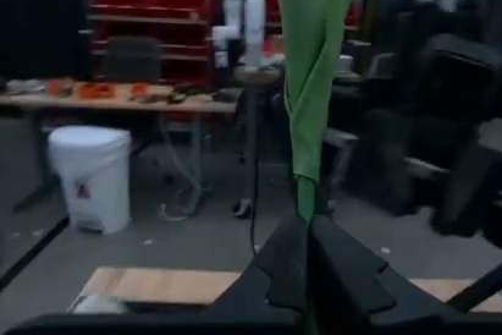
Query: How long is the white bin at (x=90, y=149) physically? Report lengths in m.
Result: 0.64
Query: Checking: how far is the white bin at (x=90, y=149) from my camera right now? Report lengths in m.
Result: 2.23
